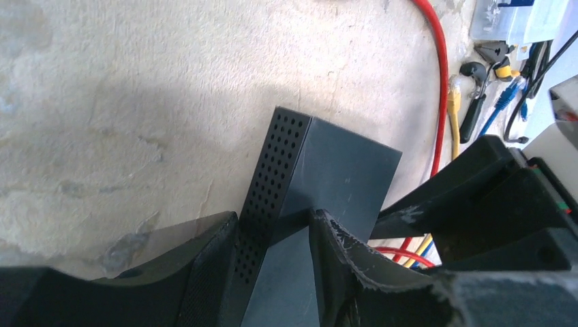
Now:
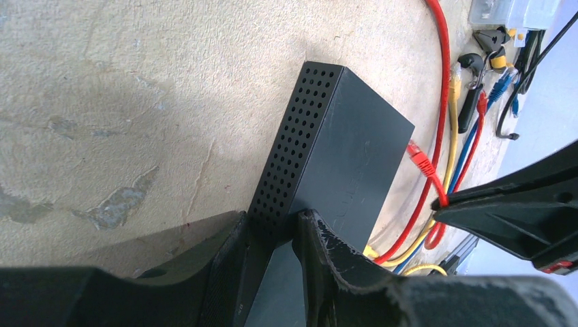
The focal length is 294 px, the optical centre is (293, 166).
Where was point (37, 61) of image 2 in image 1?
[46, 136]
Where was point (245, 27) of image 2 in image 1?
[238, 77]
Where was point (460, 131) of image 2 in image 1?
[462, 141]
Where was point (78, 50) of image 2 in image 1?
[82, 121]
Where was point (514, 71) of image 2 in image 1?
[522, 79]
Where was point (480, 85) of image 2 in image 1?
[483, 95]
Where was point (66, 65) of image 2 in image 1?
[72, 136]
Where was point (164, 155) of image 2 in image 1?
[165, 201]
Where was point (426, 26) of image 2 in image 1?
[424, 48]
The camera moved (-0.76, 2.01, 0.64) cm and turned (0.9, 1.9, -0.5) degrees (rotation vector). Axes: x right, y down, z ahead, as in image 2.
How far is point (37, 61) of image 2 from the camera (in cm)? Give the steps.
Same point in image 1: (46, 136)
Lens distortion: small
With the camera's turn undone = (46, 136) rotated by (-0.9, -1.9, 0.5) degrees = (30, 138)
Parallax in y = 138 − 61 = 77 px
Pixels from centre = 138 − 166 = -28 px
Depth = (focal length × move down − pixels from centre × move ahead) ÷ parallax = (294 × 2.01 − (-28) × 0.64) ÷ 77 = (590.94 − (-17.92)) ÷ 77 = 608.86 ÷ 77 = 7.9 cm
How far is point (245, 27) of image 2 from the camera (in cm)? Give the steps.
Same point in image 1: (238, 77)
Lens distortion: small
With the camera's turn undone = (238, 77) rotated by (-0.9, -1.9, 0.5) degrees = (229, 81)
Parallax in y = 81 − 27 = 54 px
Pixels from centre = 81 − 166 = -85 px
Depth = (focal length × move down − pixels from centre × move ahead) ÷ parallax = (294 × 2.01 − (-85) × 0.64) ÷ 54 = (590.94 − (-54.4)) ÷ 54 = 645.34 ÷ 54 = 12.0 cm
